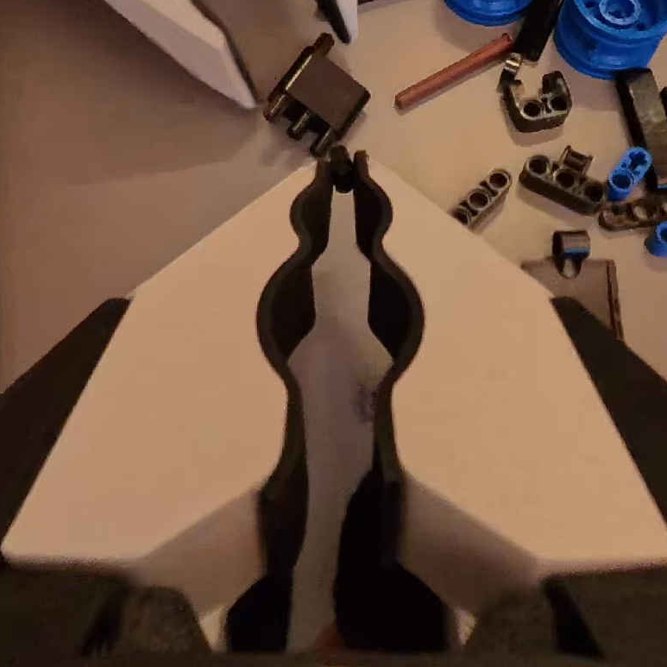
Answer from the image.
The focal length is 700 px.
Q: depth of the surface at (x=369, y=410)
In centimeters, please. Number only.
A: 17.8
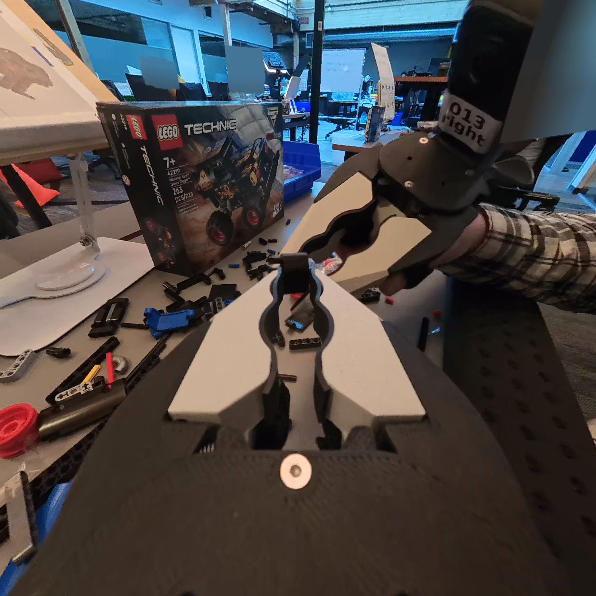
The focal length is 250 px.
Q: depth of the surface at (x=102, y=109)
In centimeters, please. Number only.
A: 24.8
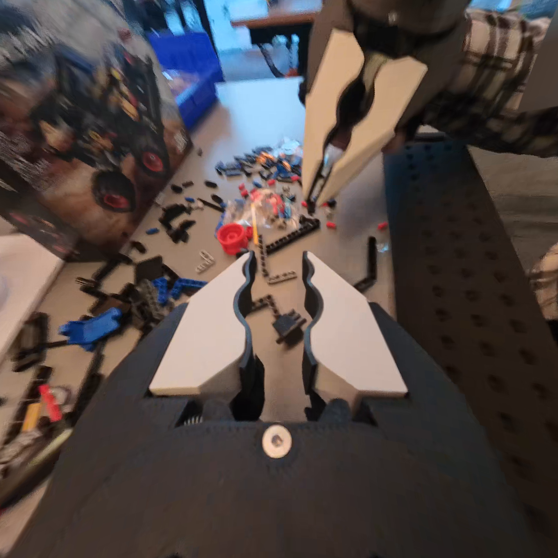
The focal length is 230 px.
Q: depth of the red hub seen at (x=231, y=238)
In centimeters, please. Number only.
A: 26.4
